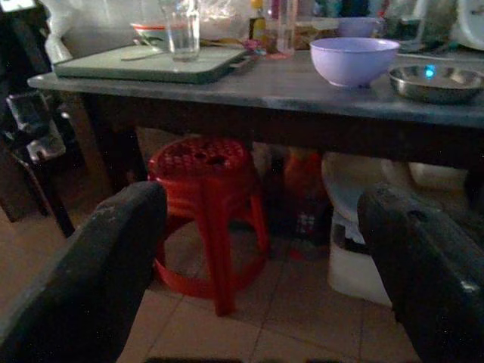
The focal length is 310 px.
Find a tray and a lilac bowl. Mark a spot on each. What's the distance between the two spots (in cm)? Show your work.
Tray: pixel (212, 64), depth ≈ 59.5 cm
Lilac bowl: pixel (349, 62), depth ≈ 44.8 cm
Difference across the image ≈ 22.0 cm
Depth difference = 59.5 - 44.8 = 14.7 cm
Distance = sqrt(difference across the image^2 + depth difference^2) = sqrt(22.0^2 + 14.7^2) = 26.5 cm
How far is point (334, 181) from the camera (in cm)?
93.4
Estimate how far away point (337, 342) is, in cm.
84.9
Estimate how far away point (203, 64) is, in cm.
59.8
